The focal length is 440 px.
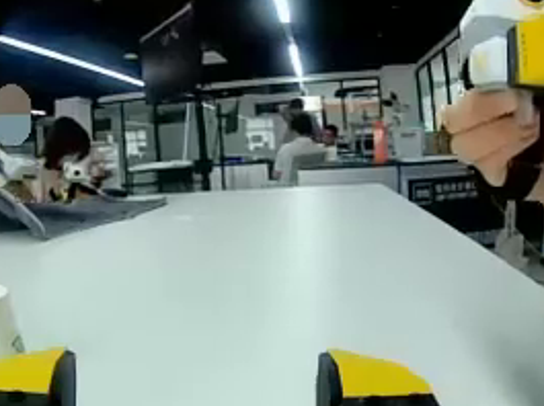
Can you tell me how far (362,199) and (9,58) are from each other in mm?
5209

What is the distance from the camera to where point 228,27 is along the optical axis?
5.072m

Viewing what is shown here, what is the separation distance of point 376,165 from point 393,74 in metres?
3.097

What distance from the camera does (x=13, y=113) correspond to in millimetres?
1238

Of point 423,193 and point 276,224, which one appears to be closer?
point 276,224

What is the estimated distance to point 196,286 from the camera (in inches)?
20.59

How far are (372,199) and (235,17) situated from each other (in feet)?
13.939

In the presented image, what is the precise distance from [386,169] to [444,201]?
1.582 ft

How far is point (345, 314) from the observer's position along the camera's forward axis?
1.328 ft

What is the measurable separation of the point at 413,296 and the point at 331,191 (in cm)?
108.5

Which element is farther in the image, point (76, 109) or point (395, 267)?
point (76, 109)

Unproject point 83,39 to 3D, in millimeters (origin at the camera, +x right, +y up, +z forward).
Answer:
(-2314, 2014, 4758)

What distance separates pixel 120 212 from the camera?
1139 mm

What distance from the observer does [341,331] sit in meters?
0.369

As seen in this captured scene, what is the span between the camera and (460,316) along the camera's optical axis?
364 mm

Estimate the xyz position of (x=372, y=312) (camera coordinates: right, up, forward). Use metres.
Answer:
(0.098, -0.106, 0.404)

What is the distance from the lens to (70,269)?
1.951 ft

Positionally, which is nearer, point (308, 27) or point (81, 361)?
point (81, 361)

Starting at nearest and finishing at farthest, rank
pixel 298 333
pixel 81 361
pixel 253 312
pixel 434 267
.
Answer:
pixel 81 361 < pixel 298 333 < pixel 253 312 < pixel 434 267

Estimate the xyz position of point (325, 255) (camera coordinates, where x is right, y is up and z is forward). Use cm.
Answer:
(8.0, -7.8, 64.2)

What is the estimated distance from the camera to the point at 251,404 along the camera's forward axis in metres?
0.256

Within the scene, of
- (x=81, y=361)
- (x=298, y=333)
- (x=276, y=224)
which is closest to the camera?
(x=81, y=361)

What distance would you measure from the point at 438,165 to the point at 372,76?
9.425ft
